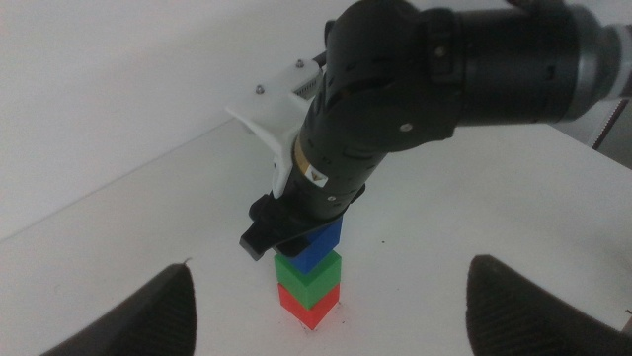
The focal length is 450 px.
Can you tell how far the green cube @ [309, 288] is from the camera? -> 44.9 cm
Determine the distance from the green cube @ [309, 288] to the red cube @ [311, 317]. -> 6.5 cm
